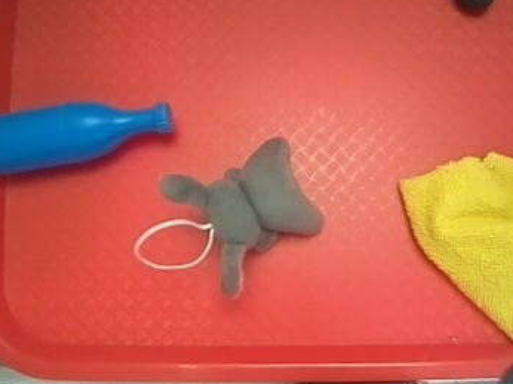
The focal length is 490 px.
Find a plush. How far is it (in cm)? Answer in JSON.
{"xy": [257, 203], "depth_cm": 25.9}
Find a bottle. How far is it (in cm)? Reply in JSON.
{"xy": [65, 134], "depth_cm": 26.3}
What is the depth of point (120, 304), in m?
0.284
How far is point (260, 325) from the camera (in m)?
0.285
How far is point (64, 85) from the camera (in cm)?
29.0
